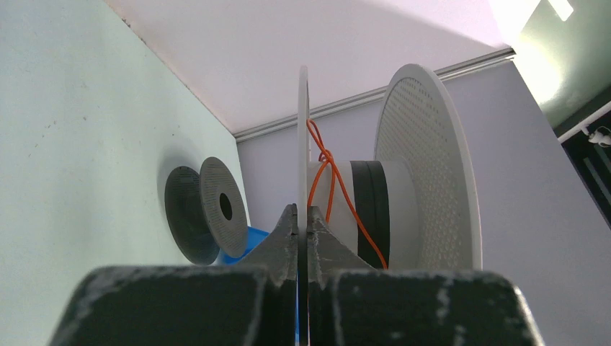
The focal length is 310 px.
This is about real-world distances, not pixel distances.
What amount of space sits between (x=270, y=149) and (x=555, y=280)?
87.6 centimetres

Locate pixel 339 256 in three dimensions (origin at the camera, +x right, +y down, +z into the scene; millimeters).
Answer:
(9, 23, 85)

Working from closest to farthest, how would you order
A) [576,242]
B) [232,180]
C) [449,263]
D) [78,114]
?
[449,263] → [78,114] → [232,180] → [576,242]

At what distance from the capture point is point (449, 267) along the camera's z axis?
0.423ft

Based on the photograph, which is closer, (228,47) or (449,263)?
(449,263)

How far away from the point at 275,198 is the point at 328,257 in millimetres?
913

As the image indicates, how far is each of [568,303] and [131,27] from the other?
1168mm

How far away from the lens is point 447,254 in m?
0.132

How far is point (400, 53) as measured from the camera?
34.36 inches

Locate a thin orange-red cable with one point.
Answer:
[333, 189]

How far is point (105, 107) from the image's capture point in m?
0.434

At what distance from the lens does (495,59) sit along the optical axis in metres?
0.967

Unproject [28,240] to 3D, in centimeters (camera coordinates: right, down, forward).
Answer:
(-25.5, 6.1, 28.0)

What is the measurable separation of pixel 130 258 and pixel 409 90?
1.300ft

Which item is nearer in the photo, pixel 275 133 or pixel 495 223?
pixel 495 223

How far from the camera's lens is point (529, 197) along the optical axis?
0.853m

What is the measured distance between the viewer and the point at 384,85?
100.2 centimetres

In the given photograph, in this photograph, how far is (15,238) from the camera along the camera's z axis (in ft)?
0.885
